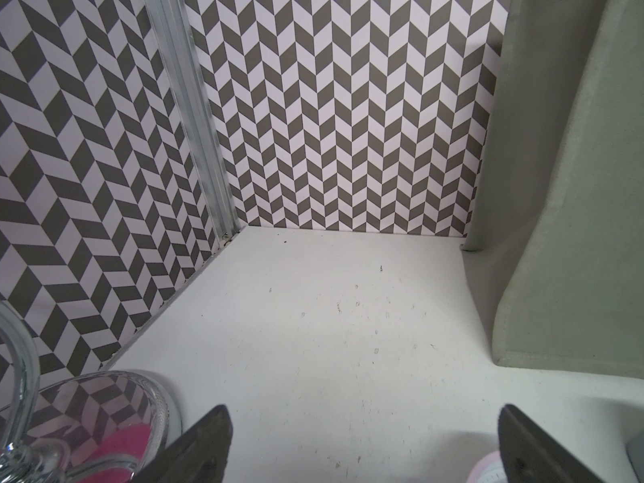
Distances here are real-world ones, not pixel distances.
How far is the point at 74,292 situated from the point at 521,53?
1.640 ft

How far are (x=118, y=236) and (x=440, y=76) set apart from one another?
18.35 inches

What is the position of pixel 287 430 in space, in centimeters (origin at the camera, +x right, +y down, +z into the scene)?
(-2.7, 14.3, 21.4)

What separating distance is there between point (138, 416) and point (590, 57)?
1.252 ft

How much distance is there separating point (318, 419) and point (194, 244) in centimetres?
35.2

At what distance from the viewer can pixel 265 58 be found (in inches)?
16.84

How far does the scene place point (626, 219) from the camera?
16.6 centimetres

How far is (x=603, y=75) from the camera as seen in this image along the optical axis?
142 millimetres

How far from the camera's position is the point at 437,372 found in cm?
23.8

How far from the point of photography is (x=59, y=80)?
289 millimetres

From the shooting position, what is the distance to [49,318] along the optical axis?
0.283 meters

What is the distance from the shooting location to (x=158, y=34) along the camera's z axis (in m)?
0.390

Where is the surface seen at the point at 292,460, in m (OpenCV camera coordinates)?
(-0.022, 0.152, 0.196)

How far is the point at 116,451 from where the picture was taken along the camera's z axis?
199mm

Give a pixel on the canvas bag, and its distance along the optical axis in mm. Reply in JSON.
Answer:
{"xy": [612, 208], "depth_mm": 166}

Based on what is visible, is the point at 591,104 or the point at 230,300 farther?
the point at 230,300

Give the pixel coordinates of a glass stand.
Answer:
(110,401)

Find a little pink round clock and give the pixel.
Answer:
[487,470]

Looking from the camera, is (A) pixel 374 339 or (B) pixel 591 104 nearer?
(B) pixel 591 104
